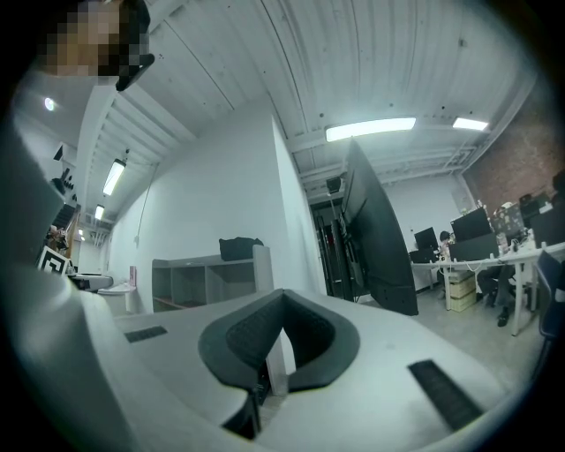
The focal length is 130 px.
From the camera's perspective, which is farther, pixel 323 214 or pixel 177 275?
pixel 323 214

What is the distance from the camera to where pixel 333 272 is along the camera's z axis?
125.41 inches

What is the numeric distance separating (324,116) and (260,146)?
3.893 ft

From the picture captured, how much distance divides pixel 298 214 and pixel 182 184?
1084 millimetres

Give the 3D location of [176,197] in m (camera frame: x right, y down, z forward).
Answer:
(-0.973, -0.221, 0.991)

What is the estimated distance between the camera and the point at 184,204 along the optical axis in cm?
90.5

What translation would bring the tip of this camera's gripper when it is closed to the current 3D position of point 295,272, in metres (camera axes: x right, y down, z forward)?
(0.057, 0.170, 0.455)

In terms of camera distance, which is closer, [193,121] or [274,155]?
[274,155]

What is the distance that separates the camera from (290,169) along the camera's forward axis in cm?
115.0

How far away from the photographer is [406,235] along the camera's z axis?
7.082ft

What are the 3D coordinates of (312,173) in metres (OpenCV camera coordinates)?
(0.500, -0.837, 2.189)

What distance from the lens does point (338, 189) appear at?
42.54 inches

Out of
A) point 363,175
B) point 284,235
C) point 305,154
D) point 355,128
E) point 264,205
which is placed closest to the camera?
point 363,175

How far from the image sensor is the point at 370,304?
2189 mm

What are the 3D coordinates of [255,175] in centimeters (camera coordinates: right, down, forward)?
(-16.6, -27.2, 74.1)

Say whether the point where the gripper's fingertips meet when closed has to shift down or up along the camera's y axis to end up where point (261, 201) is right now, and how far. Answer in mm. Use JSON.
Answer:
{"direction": "up", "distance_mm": 157}

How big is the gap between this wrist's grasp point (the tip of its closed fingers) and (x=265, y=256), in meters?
0.433

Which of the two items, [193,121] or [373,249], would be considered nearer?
[373,249]

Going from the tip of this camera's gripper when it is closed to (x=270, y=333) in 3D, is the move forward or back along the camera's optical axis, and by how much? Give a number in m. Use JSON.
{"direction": "back", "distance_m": 0.024}

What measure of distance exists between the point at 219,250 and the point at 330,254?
3.158m

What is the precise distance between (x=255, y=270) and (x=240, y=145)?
0.893 meters

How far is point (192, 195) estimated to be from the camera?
901mm

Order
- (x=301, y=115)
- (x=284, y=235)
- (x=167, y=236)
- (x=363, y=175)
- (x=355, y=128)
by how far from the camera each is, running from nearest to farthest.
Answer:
(x=363, y=175) < (x=284, y=235) < (x=167, y=236) < (x=355, y=128) < (x=301, y=115)

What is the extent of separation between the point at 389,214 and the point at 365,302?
2.929 metres

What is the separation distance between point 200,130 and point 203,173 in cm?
88.4

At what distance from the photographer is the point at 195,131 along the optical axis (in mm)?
1199

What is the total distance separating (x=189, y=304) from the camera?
1.907 feet
